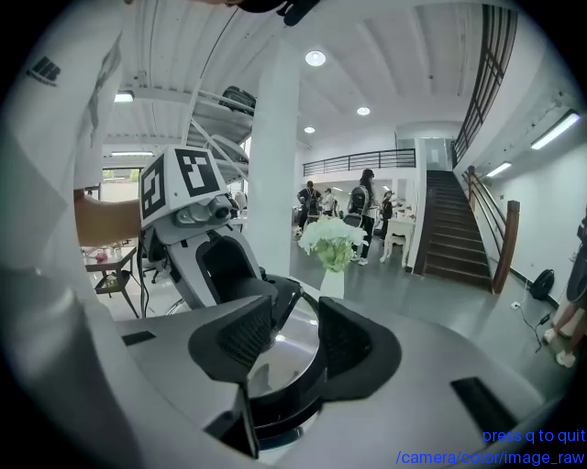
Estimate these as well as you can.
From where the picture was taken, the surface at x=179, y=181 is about 0.10 metres away.
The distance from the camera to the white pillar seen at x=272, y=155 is 0.84 metres.
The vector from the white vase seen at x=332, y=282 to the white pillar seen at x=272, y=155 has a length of 0.83 metres.
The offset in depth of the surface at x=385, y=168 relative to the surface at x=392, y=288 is 3.71 metres.
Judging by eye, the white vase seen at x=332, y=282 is 0.37 metres from the camera.
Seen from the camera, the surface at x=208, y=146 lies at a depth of 0.87 metres.
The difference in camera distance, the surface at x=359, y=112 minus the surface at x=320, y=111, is -0.97 metres.
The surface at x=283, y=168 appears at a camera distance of 0.90 metres.
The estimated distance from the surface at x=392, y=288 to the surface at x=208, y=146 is 2.45 metres.
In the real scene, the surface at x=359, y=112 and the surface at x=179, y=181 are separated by 7.07 metres, point to point.
